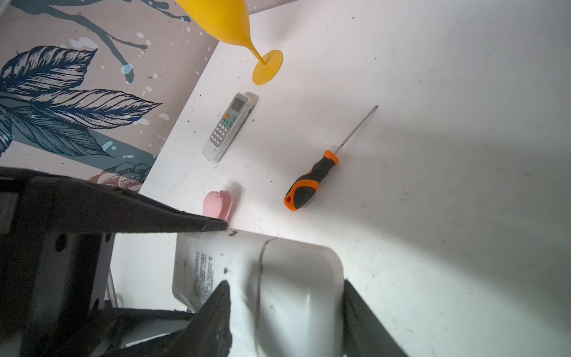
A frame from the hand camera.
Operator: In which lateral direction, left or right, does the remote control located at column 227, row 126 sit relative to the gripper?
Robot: For the remote control located at column 227, row 126, it's left.
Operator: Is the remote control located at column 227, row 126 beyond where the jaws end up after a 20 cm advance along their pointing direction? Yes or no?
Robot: yes
